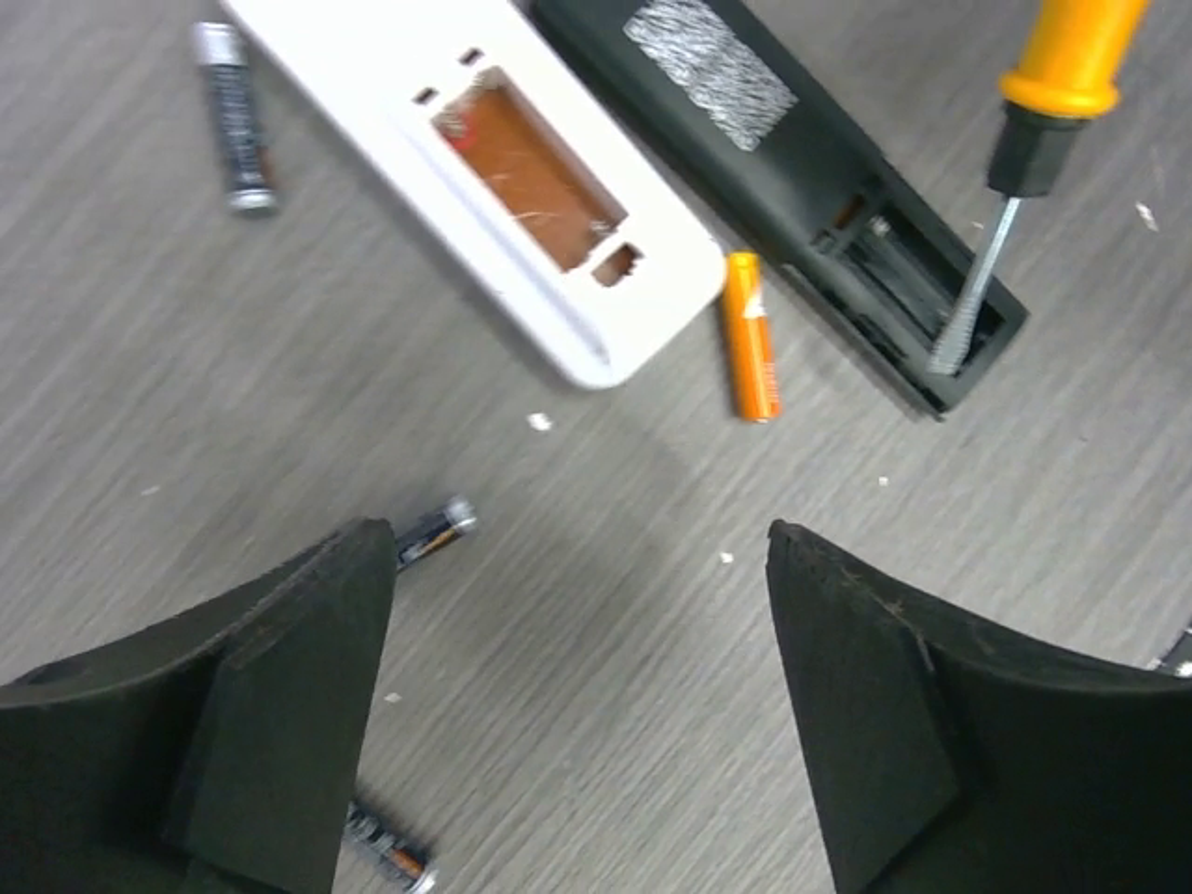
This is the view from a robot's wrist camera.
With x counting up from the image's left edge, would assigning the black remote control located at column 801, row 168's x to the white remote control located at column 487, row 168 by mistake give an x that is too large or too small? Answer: too large
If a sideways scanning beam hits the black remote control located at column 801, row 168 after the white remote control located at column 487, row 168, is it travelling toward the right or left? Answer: right
